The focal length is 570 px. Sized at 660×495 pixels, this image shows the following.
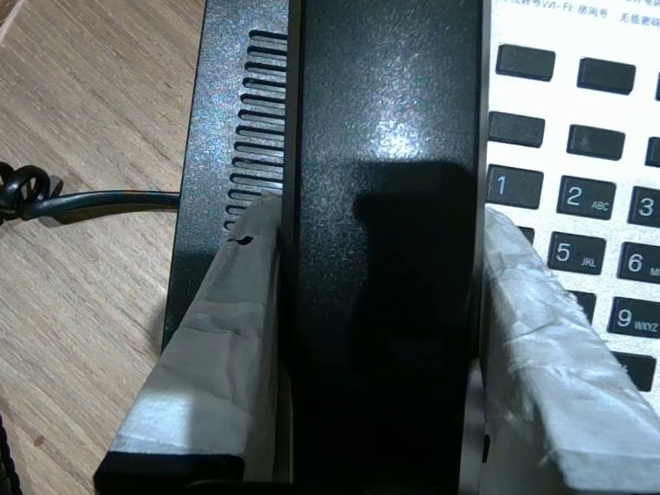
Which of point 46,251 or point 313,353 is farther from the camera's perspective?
point 46,251

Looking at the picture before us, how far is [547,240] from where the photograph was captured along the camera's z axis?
15.4cm

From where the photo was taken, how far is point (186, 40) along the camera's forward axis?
0.19 meters

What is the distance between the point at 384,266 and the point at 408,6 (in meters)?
0.04

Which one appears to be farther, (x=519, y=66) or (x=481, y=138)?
(x=519, y=66)

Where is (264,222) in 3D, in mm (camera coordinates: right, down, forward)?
(-11, -4, 100)

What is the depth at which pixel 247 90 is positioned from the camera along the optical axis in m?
0.14

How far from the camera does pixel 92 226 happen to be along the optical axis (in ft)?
0.61

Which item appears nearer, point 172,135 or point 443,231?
point 443,231

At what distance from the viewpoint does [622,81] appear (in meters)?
0.15

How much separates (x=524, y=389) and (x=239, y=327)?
0.04m

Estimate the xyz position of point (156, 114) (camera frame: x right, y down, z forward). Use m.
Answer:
(-0.058, -0.045, 0.190)

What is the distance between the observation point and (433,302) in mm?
89

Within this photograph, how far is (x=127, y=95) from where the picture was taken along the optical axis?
190 millimetres

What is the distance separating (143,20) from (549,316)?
6.76 inches

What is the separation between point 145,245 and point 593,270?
0.450 feet

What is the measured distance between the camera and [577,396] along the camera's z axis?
0.07 m
